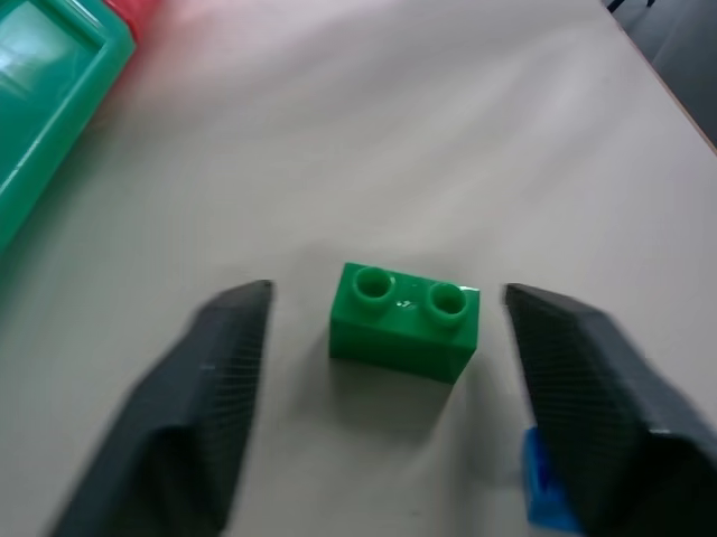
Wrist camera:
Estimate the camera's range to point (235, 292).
3.9 inches.
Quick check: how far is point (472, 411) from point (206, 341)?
2.6 inches.
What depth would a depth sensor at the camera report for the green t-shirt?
No green t-shirt in this image.
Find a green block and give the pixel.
(403, 320)
